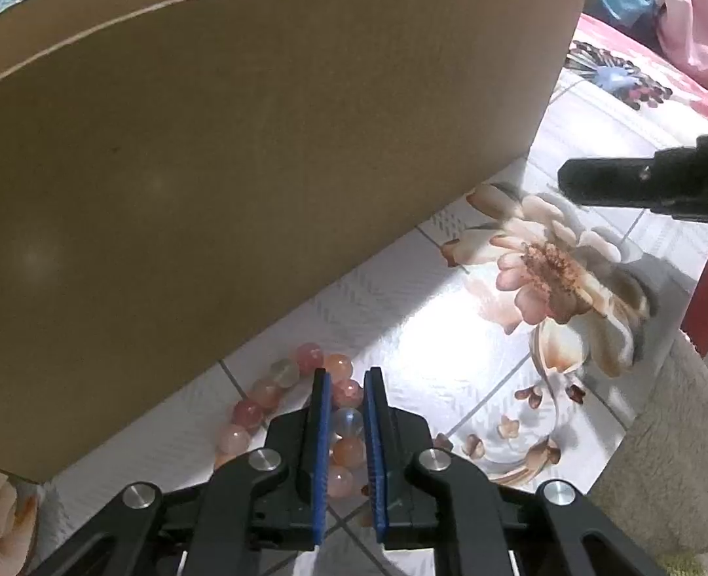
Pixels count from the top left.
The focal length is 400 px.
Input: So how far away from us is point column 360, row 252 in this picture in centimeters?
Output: Point column 360, row 252 appears at a camera distance of 15.3 cm.
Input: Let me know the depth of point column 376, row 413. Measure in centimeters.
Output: Point column 376, row 413 sits 9.7 cm from the camera.
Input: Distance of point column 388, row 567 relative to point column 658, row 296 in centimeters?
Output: Point column 658, row 296 and point column 388, row 567 are 17.8 cm apart.
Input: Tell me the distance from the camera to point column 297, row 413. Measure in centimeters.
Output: By my estimate, point column 297, row 413 is 9.9 cm from the camera.
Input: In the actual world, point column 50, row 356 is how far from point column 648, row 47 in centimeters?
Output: A straight line from point column 50, row 356 to point column 648, row 47 would be 75.7 cm long.
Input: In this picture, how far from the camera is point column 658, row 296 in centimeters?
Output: The photo places point column 658, row 296 at a depth of 16.3 cm.
